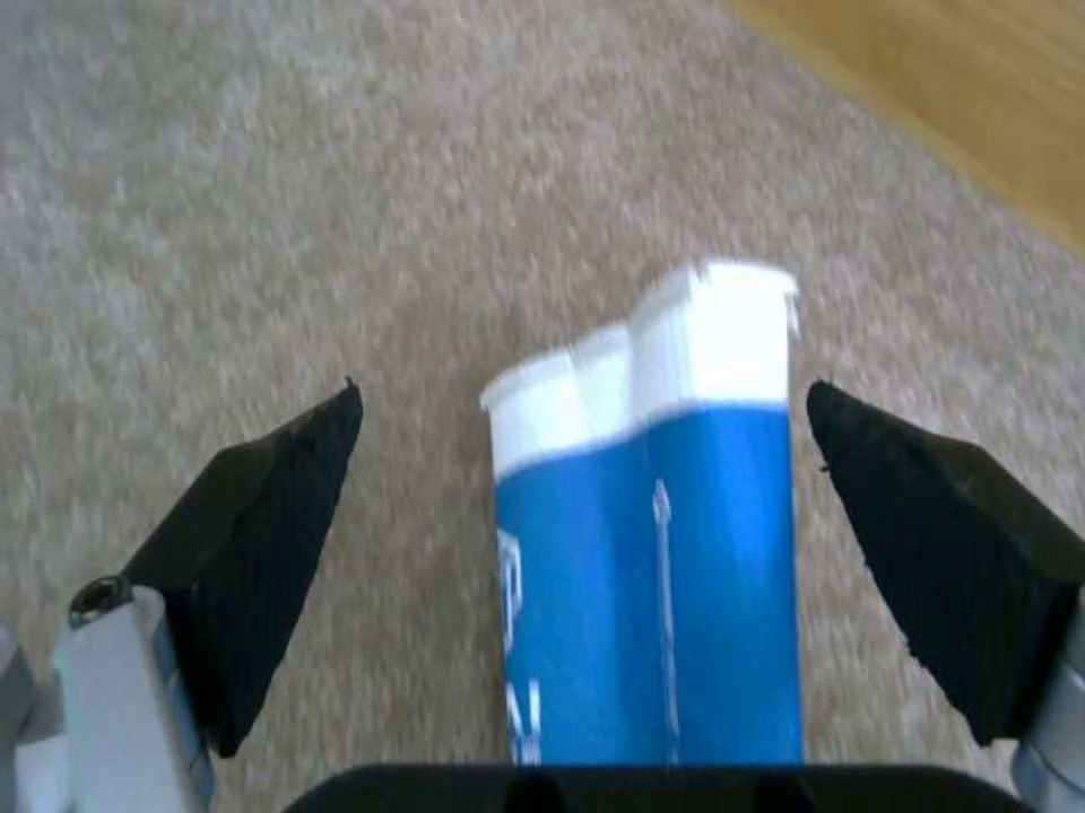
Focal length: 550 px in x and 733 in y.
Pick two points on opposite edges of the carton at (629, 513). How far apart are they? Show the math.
Real size: about 7.1 cm
Opposite edges: (496, 515), (794, 511)
Size in the image = sqrt((794 - 496)^2 + (515 - 511)^2) = 298 px
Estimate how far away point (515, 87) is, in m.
0.260
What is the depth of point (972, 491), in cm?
8.3
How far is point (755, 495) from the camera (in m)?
0.107
